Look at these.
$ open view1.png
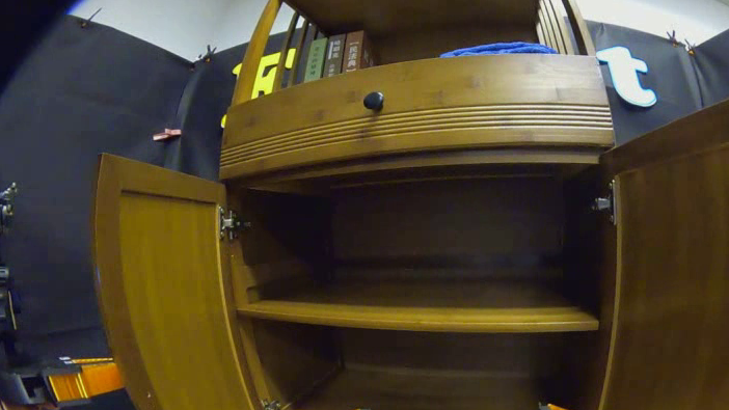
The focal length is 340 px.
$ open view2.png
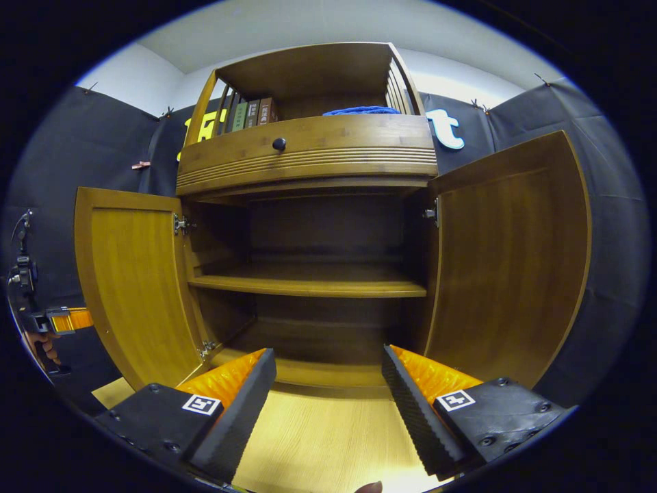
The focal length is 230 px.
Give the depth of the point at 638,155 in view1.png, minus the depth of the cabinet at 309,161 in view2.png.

-0.121 metres.

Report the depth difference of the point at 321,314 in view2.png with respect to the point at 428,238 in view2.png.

0.366 metres.

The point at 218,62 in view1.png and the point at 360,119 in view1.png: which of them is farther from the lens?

The point at 218,62 in view1.png.

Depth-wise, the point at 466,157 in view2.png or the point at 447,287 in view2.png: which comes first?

The point at 447,287 in view2.png.

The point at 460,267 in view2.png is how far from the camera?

0.279 metres.

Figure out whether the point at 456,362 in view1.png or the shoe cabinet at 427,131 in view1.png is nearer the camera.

The shoe cabinet at 427,131 in view1.png.

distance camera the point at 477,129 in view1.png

0.355 metres.

